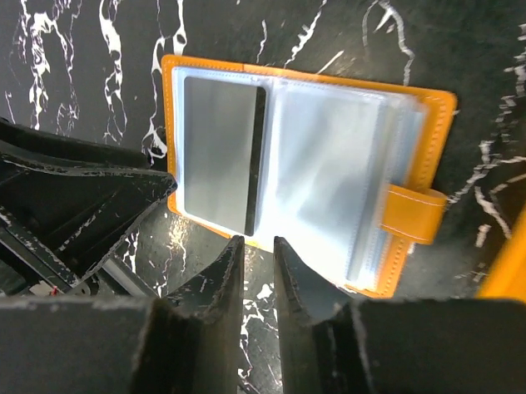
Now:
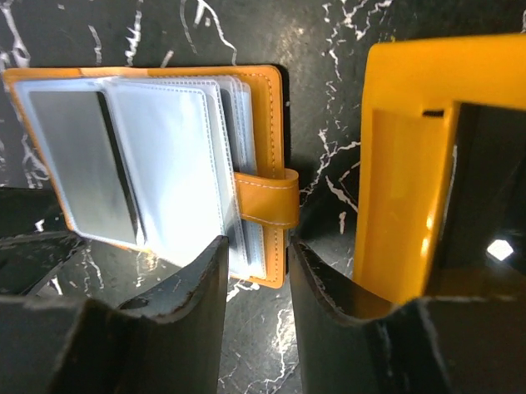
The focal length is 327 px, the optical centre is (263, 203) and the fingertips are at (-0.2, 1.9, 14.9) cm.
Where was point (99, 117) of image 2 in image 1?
[251, 110]
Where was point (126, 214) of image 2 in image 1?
[244, 205]
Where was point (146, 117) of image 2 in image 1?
[307, 118]
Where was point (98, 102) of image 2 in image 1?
[256, 96]
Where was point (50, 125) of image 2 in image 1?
[195, 110]
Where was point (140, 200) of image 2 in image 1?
[264, 193]
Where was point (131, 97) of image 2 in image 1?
[297, 97]
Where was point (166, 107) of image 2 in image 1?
[335, 112]
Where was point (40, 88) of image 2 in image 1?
[199, 75]
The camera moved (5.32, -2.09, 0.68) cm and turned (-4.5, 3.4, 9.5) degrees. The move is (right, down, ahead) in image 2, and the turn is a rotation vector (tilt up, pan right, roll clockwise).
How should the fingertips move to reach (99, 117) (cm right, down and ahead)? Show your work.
In image 1: (251, 110)
Lens distortion: small
Corrected for the turn = (251, 110) rotated by (4.5, -3.4, -9.5) degrees = (213, 86)
Disparity in x = 213 - 99 = 114 px
Pixels from centre = 213 - 263 = -50 px
Depth = (focal length · move right - pixels from centre · move ahead) / disparity = (327 · 5.32 - (-50) · 0.68) / 114 = (1739.64 - (-34)) / 114 = 1773.64 / 114 = 15.6 cm
Right of the camera = (x - centre x) · depth / focal length = (99 - 263) · 15.6 / 327 = -7.8 cm
Down from the camera = (y - centre y) · depth / focal length = (117 - 203) · 15.6 / 327 = -4.1 cm
Offset = (right, down, depth) - fingertips = (-7.8, -4.1, 15.6) - (-0.2, 1.9, 14.9) = (-7.6, -6.0, 0.7) cm
Between the fingers? no
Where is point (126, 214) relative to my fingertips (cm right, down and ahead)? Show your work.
In image 1: (244, 205)
Lens distortion: small
Corrected for the turn = (244, 205) rotated by (4.5, -3.4, -9.5) degrees = (223, 184)
Disparity in x = 223 - 126 = 97 px
Pixels from centre = 223 - 263 = -40 px
Depth = (focal length · move right - pixels from centre · move ahead) / disparity = (327 · 5.32 - (-40) · 0.68) / 97 = (1739.64 - (-27.2)) / 97 = 1766.84 / 97 = 18.2 cm
Right of the camera = (x - centre x) · depth / focal length = (126 - 263) · 18.2 / 327 = -7.6 cm
Down from the camera = (y - centre y) · depth / focal length = (214 - 203) · 18.2 / 327 = 0.6 cm
Offset = (right, down, depth) - fingertips = (-7.6, 0.6, 18.2) - (-0.2, 1.9, 14.9) = (-7.4, -1.3, 3.3) cm
Between the fingers? no
